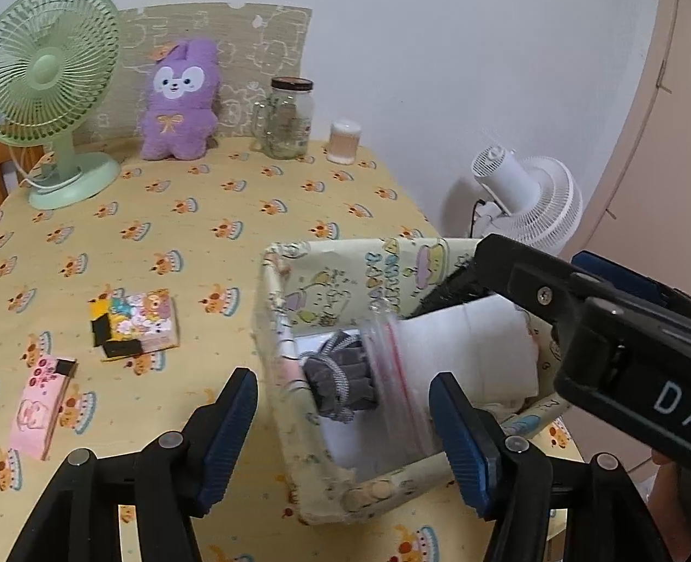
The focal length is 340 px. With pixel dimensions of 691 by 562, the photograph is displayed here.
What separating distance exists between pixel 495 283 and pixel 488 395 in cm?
10.8

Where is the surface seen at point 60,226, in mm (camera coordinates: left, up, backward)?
(374, 75, -320)

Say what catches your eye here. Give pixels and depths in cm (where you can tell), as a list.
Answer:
- pink packet (40,411)
- tabletop (228,212): 40.4 cm

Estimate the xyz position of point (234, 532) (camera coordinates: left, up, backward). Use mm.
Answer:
(67, -153, -154)

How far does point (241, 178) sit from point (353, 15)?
391mm

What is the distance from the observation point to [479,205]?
2.329 ft

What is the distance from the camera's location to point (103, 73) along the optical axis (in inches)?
11.06

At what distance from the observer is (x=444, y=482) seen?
4.67 inches

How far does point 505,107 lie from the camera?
704mm

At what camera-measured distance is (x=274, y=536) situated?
0.520 ft

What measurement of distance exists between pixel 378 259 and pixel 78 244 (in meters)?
0.35

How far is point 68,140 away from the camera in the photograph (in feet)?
1.14

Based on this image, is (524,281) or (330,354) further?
(330,354)

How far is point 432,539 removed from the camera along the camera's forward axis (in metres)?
0.17

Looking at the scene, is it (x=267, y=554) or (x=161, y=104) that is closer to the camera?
(x=267, y=554)

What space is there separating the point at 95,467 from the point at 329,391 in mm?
154

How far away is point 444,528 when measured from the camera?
0.579 feet
